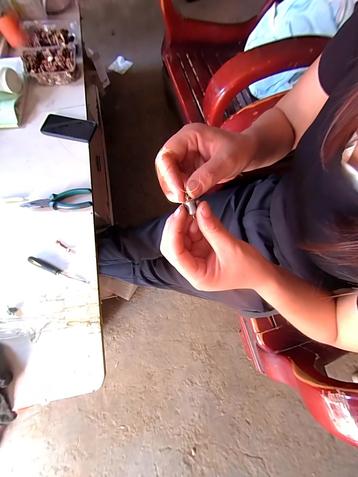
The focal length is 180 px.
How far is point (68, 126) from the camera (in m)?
0.54
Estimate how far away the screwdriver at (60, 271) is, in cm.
43.2
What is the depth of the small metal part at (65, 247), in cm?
45.7
